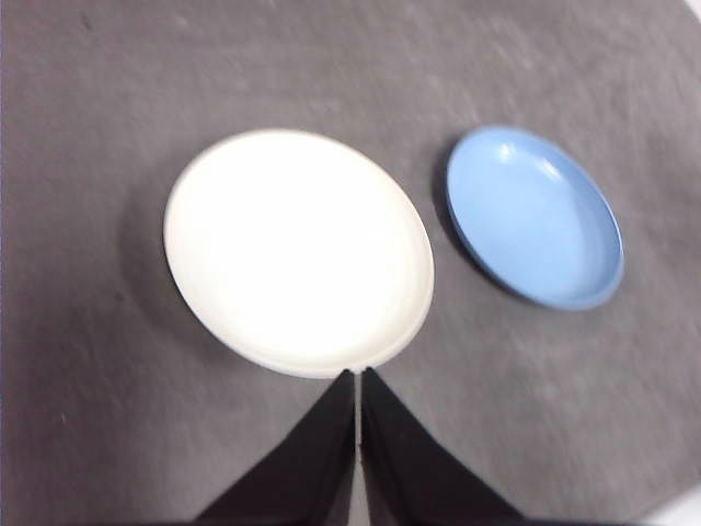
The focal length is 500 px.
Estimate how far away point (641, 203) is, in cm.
59.7
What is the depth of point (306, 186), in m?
0.414
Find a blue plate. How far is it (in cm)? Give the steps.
Location: (535, 215)
Opposite edges: (456, 143), (609, 297)
Size in pixels = √((609 − 456)² + (297 − 143)²) = 217 px
Actual size ≈ 20.3 cm
Distance = focal length × actual size ÷ size in pixels = 500 × 20.3 ÷ 217 = 46.8 cm
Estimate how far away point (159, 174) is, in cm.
37.3
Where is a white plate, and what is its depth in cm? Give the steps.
Location: (297, 250)
Opposite edges: (183, 172), (415, 335)
Size in pixels = √((415 − 183)² + (335 − 172)²) = 284 px
Actual size ≈ 20.4 cm
Distance = focal length × actual size ÷ size in pixels = 500 × 20.4 ÷ 284 = 35.9 cm
